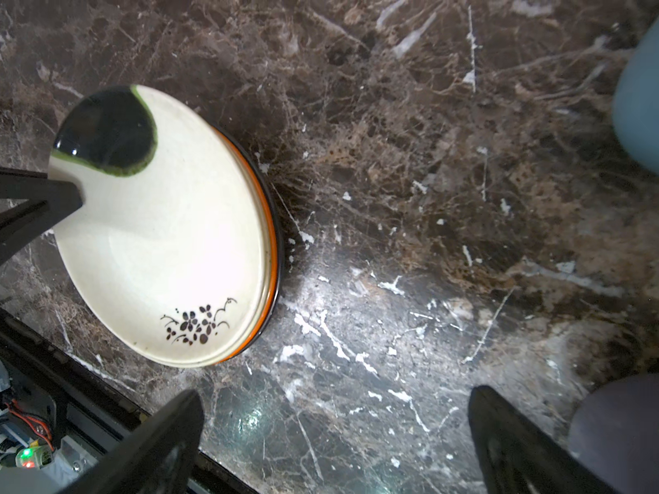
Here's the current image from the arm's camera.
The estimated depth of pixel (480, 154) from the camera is 131 mm.
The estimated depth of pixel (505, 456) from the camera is 76 mm.
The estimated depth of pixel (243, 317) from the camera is 161 mm.
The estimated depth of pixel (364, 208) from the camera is 154 mm.
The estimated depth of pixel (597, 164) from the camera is 116 mm.
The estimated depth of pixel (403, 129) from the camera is 141 mm.
